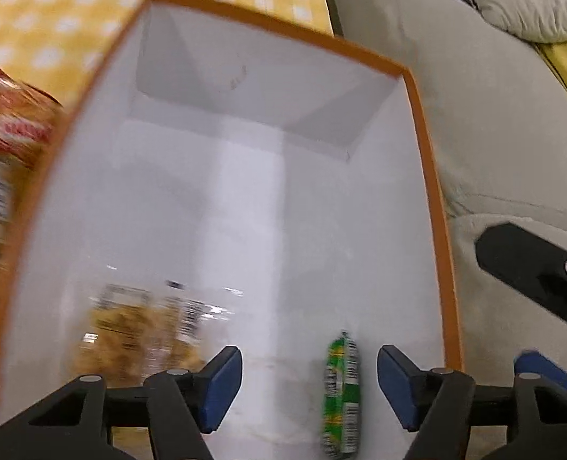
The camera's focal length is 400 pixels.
Prompt: What's the depth of point column 476, row 133 in this frame? Round it.
Response: 52 cm

Prompt: What's the depth of point column 161, row 93 in this frame? Round it.
Response: 31 cm

Prompt: What's the depth of point column 15, row 306 in this frame? Round it.
Response: 13 cm

Prompt: What's the depth of point column 545, row 440 in this frame? Round it.
Response: 5 cm

Prompt: What's the depth of point column 364, row 4 in this frame? Round it.
Response: 77 cm

Prompt: What's the depth of point column 52, row 180 in this frame? Round it.
Response: 16 cm

Prompt: Point column 359, row 10: less than 30 cm from camera?
Response: no

